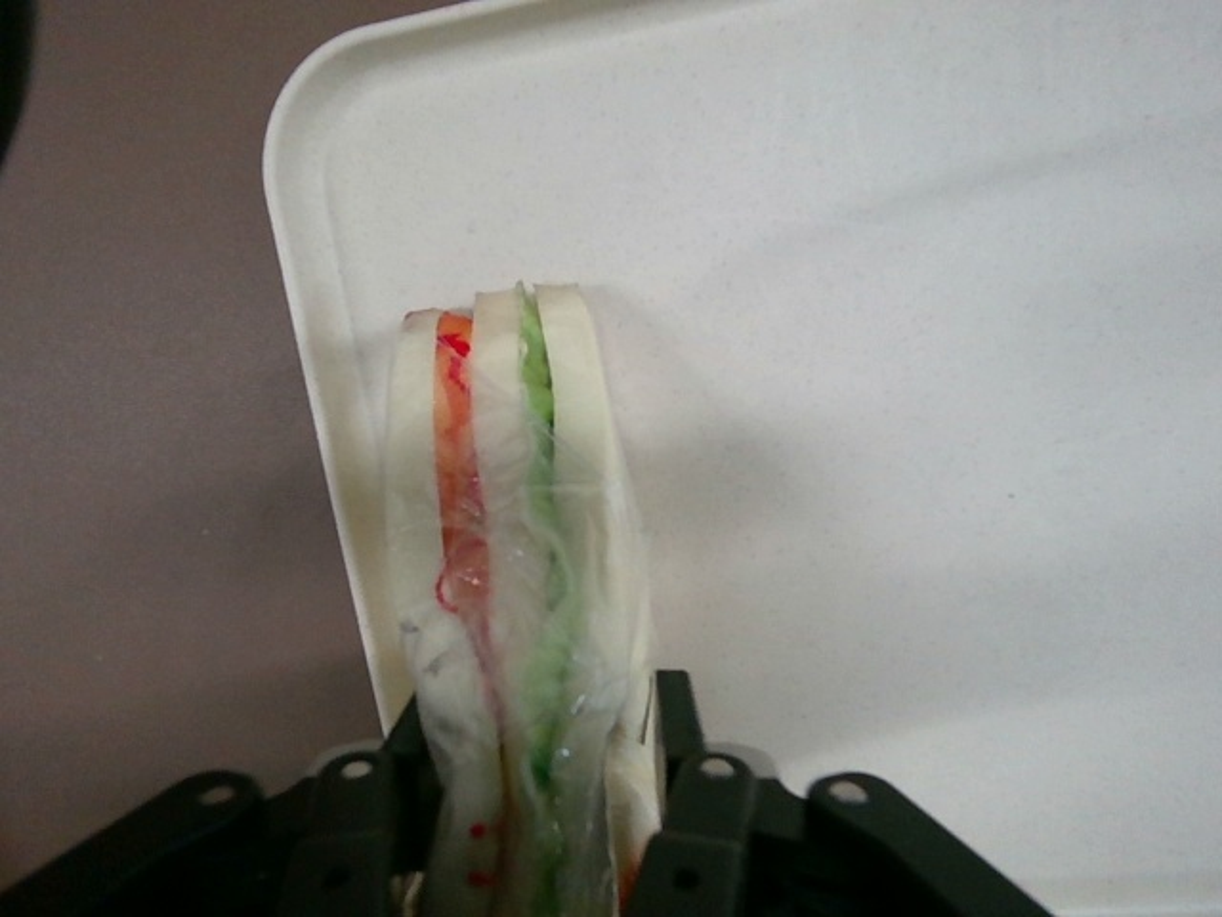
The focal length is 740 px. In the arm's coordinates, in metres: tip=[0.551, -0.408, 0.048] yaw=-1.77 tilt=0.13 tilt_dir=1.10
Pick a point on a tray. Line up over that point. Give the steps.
Tray: at (892, 249)
Spot straight below the gripper: (561, 705)
Gap right in the picture ~ 0.077 m
Gap up in the picture ~ 0.102 m
Picture right, in the arm's axes = (cos(yaw), sin(yaw)) = (cos(-1.77), sin(-1.77)) = (-0.198, -0.980)
Picture up, in the arm's axes = (-sin(yaw), cos(yaw)) = (0.980, -0.198)
Move = gap right * picture right + gap up * picture up = 0.077 * (-0.198, -0.980) + 0.102 * (0.980, -0.198) = (0.085, -0.096) m
New position = tip + move = (0.551, -0.408) + (0.085, -0.096) = (0.636, -0.504) m
Distance to move = sqrt(0.085**2 + (-0.096)**2) = 0.128 m
Lined up to begin with (within 0.02 m)? 0.128 >= 0.02, so no
